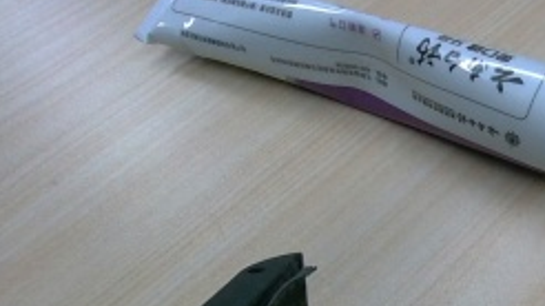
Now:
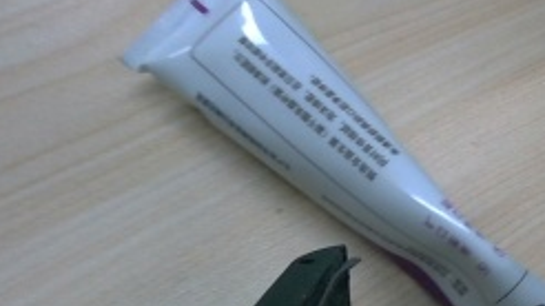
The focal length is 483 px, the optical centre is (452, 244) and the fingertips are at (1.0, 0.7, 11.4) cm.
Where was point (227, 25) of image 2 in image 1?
out of view
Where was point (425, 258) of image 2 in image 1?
[351, 68]
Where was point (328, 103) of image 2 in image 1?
out of view
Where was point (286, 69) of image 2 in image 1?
out of view
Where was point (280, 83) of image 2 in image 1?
out of view
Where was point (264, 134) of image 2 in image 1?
[223, 32]
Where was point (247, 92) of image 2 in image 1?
[207, 11]
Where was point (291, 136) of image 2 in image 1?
[237, 22]
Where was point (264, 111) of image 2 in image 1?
[219, 16]
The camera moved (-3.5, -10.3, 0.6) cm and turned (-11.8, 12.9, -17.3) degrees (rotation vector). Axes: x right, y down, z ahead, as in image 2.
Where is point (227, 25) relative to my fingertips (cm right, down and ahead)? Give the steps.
In image 1: out of view, so can't triangulate
Depth by eye ≈ 12.4 cm
Right of the camera = (x - centre x) * depth / focal length = (227 - 452) * 12.4 / 483 = -5.8 cm
Down from the camera = (y - centre y) * depth / focal length = (25 - 244) * 12.4 / 483 = -5.6 cm
From the fingertips = (right, down, depth) - fingertips = (-5.8, -5.6, 12.4) - (1.0, 0.7, 11.4) = (-6.8, -6.3, 1.0) cm
Between the fingers? no
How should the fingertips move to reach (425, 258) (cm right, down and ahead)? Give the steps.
In image 1: (351, 68)
Lens distortion: small
Without the rotation = (351, 68) rotated by (11.8, -12.9, 17.3) degrees = (299, -118)
Shift in y = -118 - 258 = -376 px
Pixels from centre = -118 - 244 = -362 px
Depth = (focal length * move down - pixels from centre * move ahead) / shift = (483 * (-10.3) - (-362) * 0.6) / (-376) = (-4974.9 - (-217.2)) / (-376) = -4757.7 / (-376) = 12.7 cm
Right of the camera = (x - centre x) * depth / focal length = (425 - 452) * 12.7 / 483 = -0.7 cm
Down from the camera = (y - centre y) * depth / focal length = (258 - 244) * 12.7 / 483 = 0.4 cm
From the fingertips = (right, down, depth) - fingertips = (-0.7, 0.4, 12.7) - (1.0, 0.7, 11.4) = (-1.7, -0.3, 1.3) cm
Between the fingers? maybe
